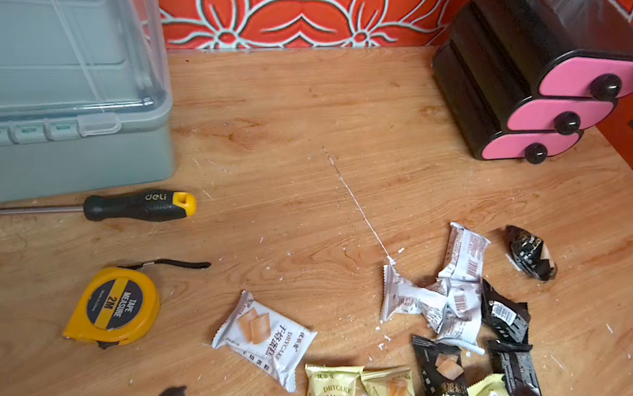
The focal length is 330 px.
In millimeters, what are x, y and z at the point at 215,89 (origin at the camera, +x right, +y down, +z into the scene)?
(-135, -136, 465)

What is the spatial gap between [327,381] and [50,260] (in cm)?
27.3

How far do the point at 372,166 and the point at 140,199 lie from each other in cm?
27.6

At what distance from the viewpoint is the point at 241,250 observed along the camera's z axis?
352mm

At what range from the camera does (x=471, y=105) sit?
47.5cm

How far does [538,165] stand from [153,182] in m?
0.56

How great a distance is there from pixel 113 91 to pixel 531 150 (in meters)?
0.53

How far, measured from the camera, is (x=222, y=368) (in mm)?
291

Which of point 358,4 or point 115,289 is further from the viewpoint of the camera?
point 358,4

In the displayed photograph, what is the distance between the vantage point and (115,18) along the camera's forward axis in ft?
0.80

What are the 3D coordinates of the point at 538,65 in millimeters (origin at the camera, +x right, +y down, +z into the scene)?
(271, -150, 382)

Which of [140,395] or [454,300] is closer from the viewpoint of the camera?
[140,395]

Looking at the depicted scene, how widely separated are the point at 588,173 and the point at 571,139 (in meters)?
0.10

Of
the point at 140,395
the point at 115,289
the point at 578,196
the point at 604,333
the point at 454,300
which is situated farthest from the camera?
the point at 578,196

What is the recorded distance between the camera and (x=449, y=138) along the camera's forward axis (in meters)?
0.50

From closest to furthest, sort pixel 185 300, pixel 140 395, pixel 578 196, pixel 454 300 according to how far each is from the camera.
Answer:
pixel 140 395 → pixel 185 300 → pixel 454 300 → pixel 578 196

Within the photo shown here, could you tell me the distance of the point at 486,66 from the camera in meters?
0.45

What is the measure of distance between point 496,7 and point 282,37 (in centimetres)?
31.8

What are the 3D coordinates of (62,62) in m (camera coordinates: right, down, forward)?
(-0.177, -0.088, 0.250)

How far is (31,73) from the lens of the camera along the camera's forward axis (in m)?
0.25

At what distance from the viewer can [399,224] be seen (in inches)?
15.91

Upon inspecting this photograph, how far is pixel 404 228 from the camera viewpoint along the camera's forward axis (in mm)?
403
